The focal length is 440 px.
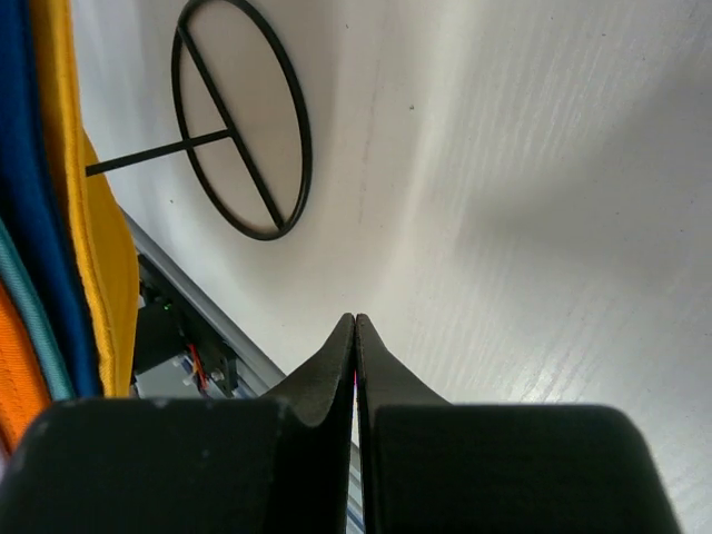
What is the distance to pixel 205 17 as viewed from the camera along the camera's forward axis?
0.806ft

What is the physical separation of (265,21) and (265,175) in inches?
3.26

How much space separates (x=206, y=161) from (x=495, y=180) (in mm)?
224

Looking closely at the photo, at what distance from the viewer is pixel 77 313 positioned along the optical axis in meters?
0.117

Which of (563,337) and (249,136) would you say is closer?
(563,337)

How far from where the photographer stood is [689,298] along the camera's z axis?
126mm

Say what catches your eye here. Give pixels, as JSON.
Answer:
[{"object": "black wire stand", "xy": [230, 134]}]

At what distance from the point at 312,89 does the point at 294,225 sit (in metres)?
0.079

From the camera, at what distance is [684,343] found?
0.429 ft

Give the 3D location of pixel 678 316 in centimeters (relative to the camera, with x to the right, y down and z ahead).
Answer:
(9.5, 1.4, 12.9)

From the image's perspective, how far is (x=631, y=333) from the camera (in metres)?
0.141

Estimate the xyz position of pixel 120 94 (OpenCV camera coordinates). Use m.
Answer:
(-0.209, -0.153, 0.374)

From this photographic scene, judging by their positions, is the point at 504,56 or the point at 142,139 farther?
the point at 142,139

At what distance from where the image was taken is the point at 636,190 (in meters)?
0.125

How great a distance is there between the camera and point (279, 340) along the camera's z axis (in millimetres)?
329

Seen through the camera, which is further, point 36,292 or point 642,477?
point 36,292

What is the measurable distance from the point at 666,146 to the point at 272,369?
31.1 cm

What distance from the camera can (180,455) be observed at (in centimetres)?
3.2
